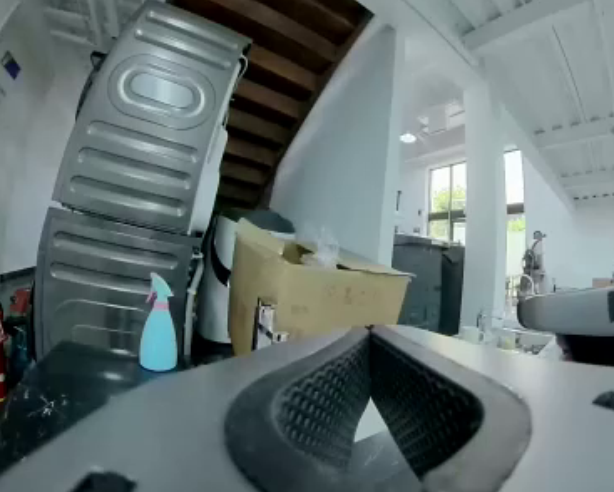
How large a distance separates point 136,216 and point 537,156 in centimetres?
369.7

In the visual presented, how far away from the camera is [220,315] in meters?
1.526

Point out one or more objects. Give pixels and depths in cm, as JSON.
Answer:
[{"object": "bottle", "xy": [161, 327], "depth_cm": 55.0}]

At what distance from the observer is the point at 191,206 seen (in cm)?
85.7

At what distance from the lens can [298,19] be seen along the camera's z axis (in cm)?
132.4

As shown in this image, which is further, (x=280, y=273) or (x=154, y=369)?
(x=280, y=273)

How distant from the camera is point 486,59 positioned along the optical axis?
1.342 m

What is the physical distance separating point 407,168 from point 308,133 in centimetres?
252.2

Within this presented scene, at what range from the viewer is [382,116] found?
4.071 ft

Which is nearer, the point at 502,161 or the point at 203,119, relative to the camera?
the point at 203,119

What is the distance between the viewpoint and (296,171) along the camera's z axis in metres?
2.203

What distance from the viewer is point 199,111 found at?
32.77 inches

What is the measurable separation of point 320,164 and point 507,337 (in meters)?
1.615

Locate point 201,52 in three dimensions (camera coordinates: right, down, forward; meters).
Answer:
(-0.441, -0.714, 0.796)

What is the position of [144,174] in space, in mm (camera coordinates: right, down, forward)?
(-545, -216, 776)

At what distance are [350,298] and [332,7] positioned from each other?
1768mm

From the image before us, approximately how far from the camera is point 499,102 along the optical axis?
1.462 m

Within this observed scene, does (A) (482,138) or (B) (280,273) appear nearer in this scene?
(B) (280,273)
